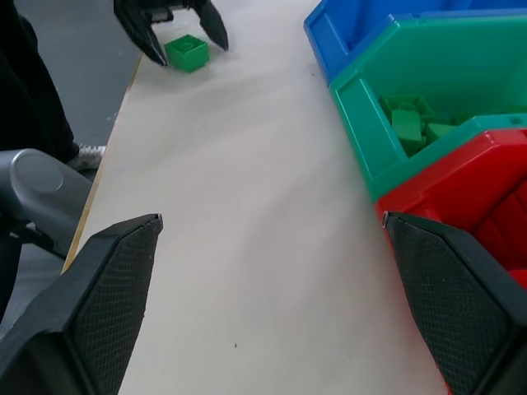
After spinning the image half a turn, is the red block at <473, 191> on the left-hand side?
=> Yes.
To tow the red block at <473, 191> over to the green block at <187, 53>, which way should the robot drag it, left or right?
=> Left.
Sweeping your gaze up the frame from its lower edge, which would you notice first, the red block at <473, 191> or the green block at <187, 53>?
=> The red block.
